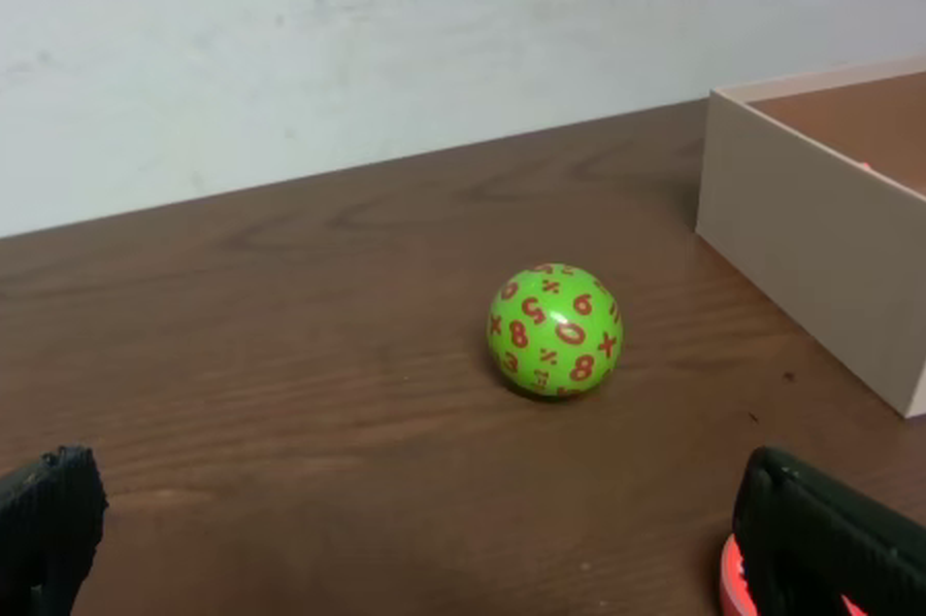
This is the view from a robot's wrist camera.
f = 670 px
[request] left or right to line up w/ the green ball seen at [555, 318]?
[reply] right
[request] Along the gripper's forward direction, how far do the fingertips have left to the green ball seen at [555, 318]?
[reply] 19.2 centimeters
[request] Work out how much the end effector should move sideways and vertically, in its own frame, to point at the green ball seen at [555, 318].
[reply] 6.9 centimeters to the right; 9.3 centimeters down
